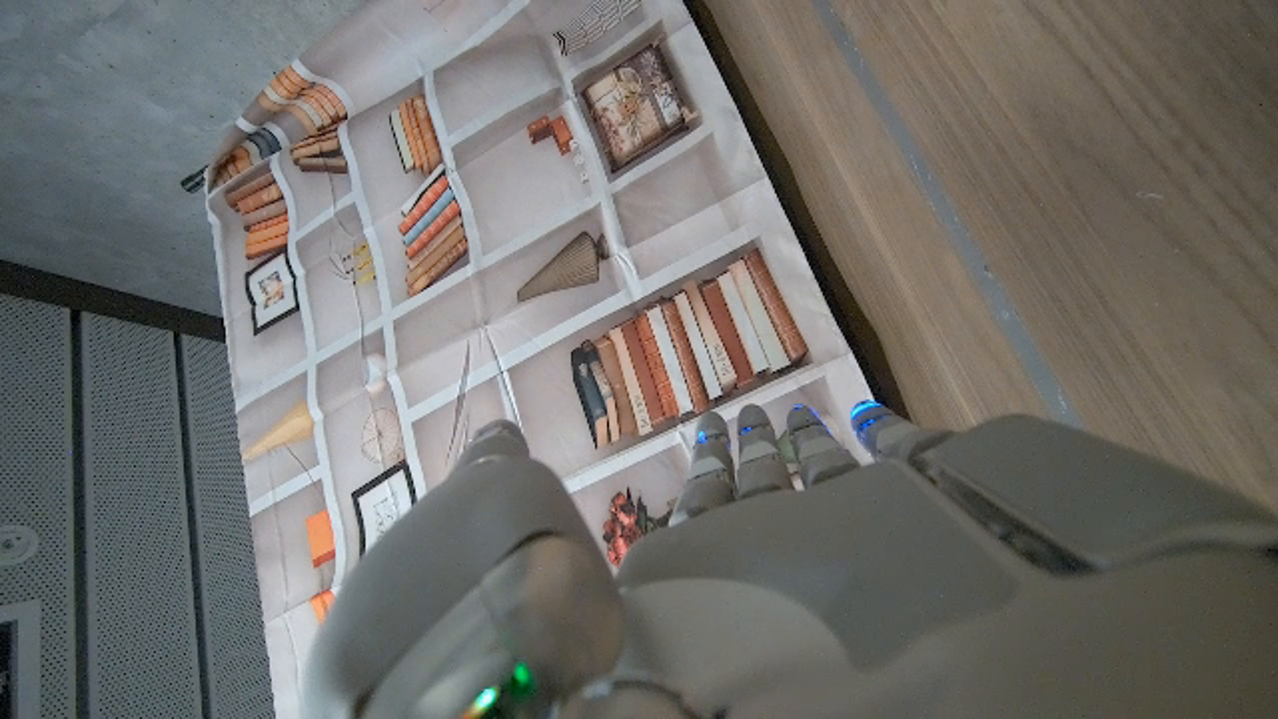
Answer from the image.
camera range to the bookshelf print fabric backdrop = 26 inches.
